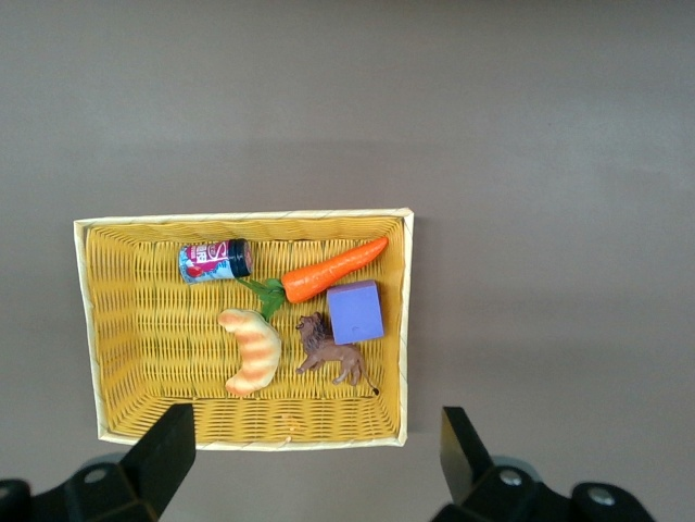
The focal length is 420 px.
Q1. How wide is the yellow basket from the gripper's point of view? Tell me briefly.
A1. The yellow basket is approximately 14.6 inches in width.

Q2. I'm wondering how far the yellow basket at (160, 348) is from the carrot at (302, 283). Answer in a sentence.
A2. The real-world distance between the carrot at (302, 283) and the yellow basket at (160, 348) is approximately 8.7 inches.

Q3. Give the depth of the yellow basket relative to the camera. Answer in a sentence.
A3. Looking through the camera, the yellow basket is about 21.8 inches away.

